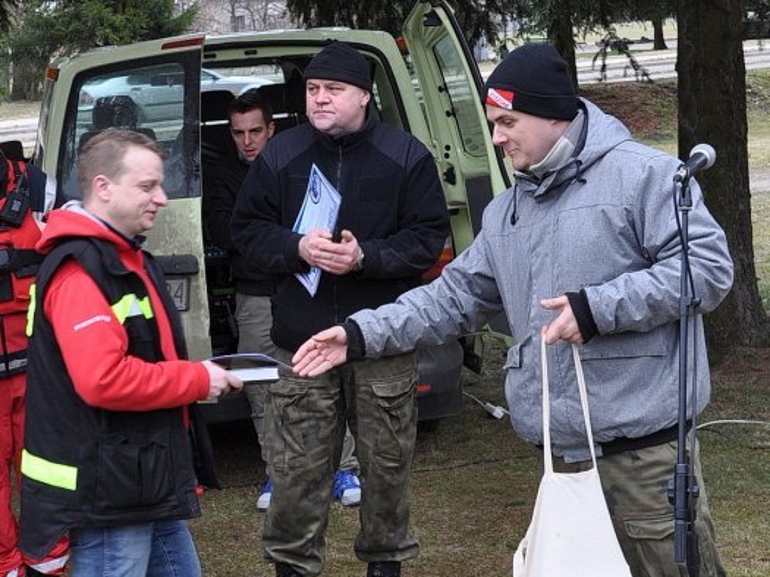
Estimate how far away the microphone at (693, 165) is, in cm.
302.1
